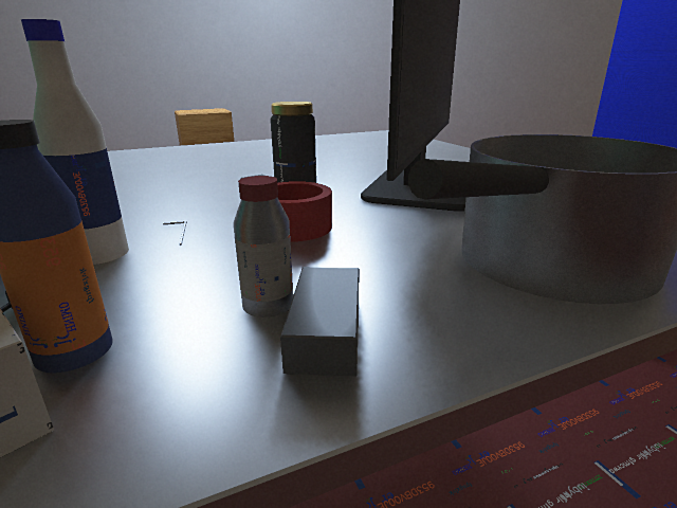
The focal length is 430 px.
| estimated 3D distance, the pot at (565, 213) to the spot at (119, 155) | 98.8cm |
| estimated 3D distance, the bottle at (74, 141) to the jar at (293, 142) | 27.1cm |
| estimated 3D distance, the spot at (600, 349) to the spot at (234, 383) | 26.3cm |
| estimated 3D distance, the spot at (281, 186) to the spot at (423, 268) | 23.0cm |
